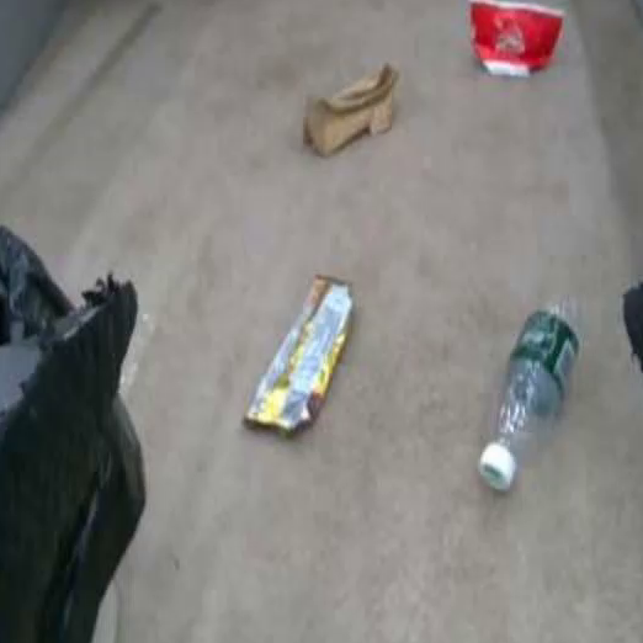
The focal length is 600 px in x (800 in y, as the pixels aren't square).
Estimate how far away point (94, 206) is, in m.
0.937
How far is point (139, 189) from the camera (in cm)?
96.1
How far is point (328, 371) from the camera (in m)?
0.670
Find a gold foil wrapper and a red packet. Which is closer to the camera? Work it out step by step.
Gold foil wrapper: at (293, 386), depth ≈ 66.3 cm
Red packet: at (515, 35), depth ≈ 106.5 cm
Depths: 66.3 < 106.5
Answer: gold foil wrapper
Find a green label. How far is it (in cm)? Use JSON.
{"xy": [548, 343], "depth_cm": 59.2}
